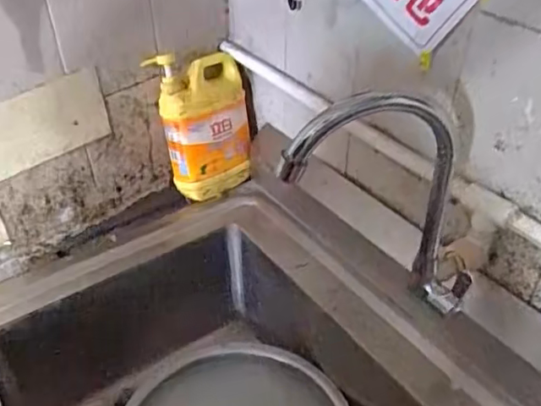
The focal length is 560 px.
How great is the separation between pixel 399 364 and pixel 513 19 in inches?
16.75

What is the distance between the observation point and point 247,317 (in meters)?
0.920

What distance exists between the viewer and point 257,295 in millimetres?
911

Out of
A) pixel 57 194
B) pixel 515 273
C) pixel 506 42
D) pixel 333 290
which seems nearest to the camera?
pixel 506 42

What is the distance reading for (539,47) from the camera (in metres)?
0.511

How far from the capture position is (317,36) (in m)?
0.771

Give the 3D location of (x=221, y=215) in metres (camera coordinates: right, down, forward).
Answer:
(-0.084, 0.021, 0.960)

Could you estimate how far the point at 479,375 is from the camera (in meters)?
0.653

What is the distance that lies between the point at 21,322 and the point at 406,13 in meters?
0.660

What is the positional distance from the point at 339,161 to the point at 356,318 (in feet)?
0.748

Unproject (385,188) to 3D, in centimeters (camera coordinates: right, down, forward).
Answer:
(16.0, -2.1, 78.8)

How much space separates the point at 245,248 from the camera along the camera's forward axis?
900 mm

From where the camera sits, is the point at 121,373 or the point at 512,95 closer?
the point at 512,95

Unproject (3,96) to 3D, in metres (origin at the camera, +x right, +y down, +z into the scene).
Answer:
(-0.361, -0.145, 0.745)

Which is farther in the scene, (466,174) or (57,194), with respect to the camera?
(57,194)

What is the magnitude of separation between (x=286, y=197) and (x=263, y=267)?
127mm

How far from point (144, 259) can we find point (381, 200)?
38.0 cm

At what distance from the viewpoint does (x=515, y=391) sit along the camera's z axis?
62.8cm

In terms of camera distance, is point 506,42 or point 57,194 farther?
point 57,194

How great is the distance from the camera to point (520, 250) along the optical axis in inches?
24.11

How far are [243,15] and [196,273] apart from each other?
431 millimetres

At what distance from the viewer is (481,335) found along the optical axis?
65.0 cm

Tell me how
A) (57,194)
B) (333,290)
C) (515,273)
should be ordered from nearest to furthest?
(515,273) < (333,290) < (57,194)
